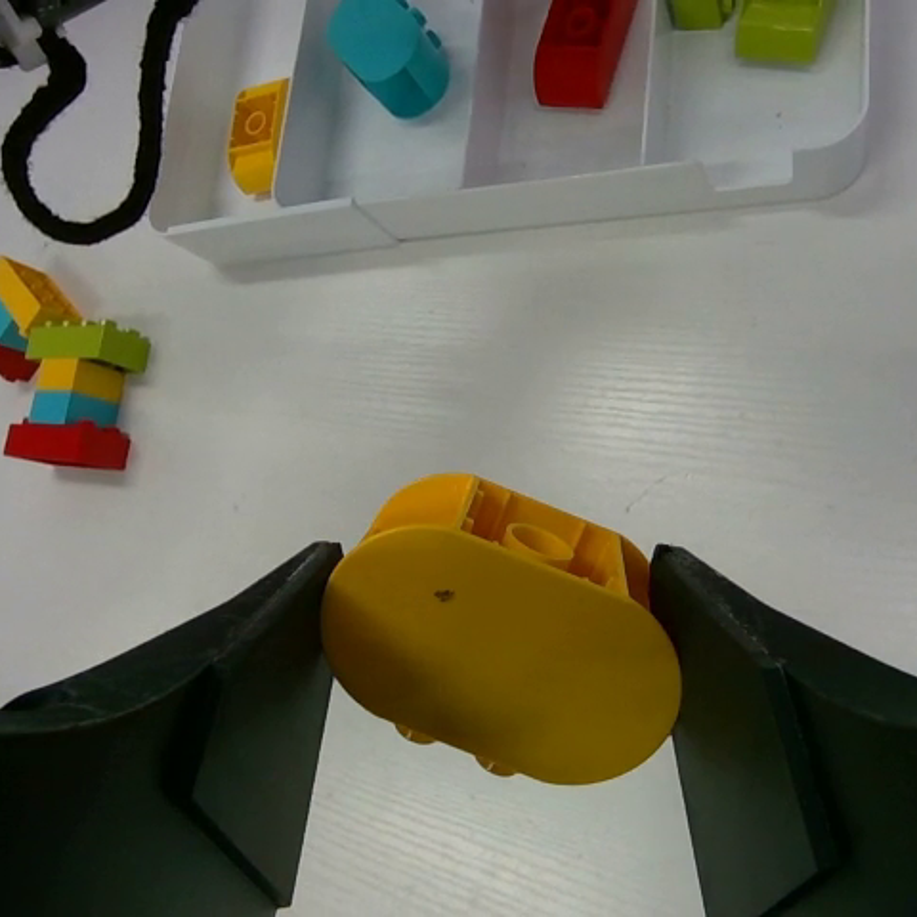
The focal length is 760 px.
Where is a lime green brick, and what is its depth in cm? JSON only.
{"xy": [123, 348], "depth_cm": 42.2}
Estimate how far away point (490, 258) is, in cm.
35.2
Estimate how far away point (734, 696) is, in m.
0.094
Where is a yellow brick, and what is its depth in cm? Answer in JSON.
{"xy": [85, 377], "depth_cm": 41.7}
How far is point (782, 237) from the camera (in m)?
0.298
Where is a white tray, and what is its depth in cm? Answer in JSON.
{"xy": [700, 128], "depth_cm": 31.7}
